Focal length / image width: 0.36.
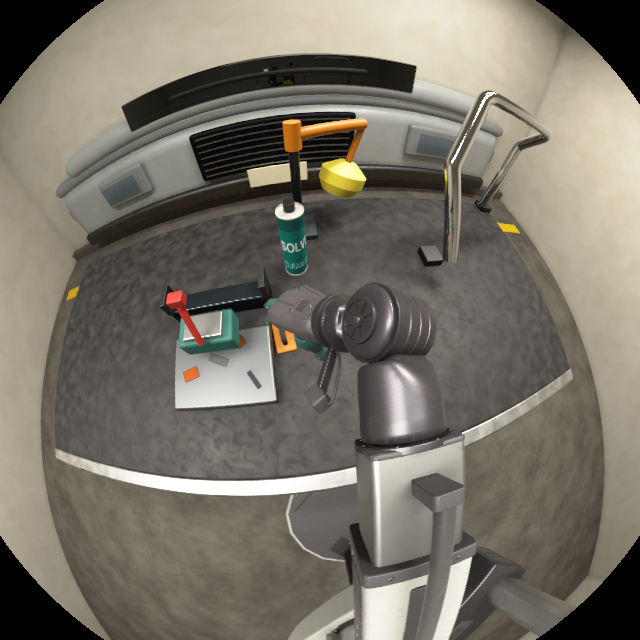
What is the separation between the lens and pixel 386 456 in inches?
5.12

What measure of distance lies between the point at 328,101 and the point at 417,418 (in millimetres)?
2249

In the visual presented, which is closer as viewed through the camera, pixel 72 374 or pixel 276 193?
pixel 72 374

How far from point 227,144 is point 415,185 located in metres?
2.100

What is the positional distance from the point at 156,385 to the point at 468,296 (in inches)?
39.33

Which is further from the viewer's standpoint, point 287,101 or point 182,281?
point 287,101

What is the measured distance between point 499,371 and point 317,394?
643 mm

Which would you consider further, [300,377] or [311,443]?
[300,377]

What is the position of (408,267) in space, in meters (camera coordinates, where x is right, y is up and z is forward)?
(0.285, 0.169, 0.701)

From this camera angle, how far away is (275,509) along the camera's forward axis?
3.432ft

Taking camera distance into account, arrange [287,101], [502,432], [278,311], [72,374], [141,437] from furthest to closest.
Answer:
[287,101] → [502,432] → [72,374] → [141,437] → [278,311]

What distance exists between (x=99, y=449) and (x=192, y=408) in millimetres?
449

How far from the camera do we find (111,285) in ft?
2.249

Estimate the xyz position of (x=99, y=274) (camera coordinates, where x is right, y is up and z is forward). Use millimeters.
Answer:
(-1020, 211, 717)

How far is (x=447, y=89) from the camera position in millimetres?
1168

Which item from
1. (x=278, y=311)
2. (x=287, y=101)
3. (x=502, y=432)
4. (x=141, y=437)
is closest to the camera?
(x=278, y=311)

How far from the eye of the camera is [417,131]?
1.539 meters

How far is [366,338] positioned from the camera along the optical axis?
171 millimetres

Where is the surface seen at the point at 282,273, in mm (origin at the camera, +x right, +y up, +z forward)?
(-113, 140, 686)

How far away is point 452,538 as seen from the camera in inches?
3.02

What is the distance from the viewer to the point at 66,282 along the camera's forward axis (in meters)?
1.796

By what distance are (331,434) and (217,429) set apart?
0.279 meters

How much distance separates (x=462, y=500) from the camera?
0.086 meters
